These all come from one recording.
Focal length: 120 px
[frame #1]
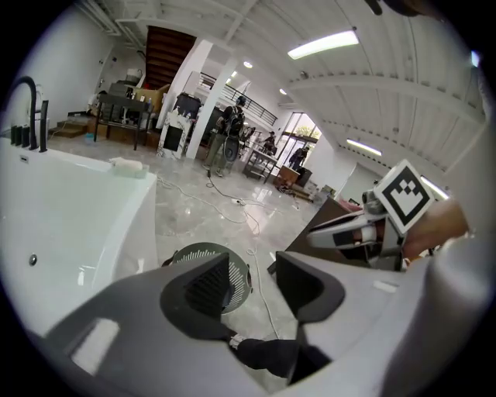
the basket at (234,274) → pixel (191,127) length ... 2.83 m
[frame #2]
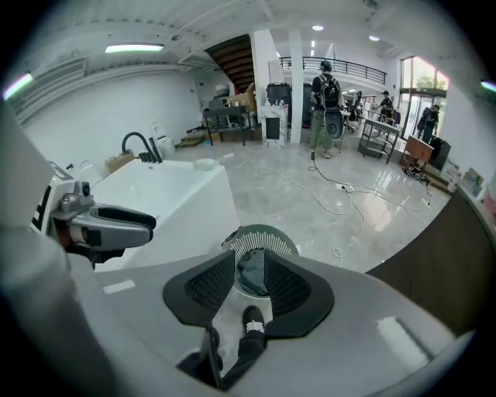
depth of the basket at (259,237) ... 0.63 m
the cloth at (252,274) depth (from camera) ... 0.56 m
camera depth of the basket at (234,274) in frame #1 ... 0.55 m
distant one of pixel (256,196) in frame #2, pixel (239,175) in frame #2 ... pixel (239,175) in frame #2
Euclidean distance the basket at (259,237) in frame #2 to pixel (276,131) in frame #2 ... 2.02 m
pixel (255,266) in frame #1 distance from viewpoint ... 0.86 m
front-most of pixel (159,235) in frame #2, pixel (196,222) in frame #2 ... pixel (159,235) in frame #2
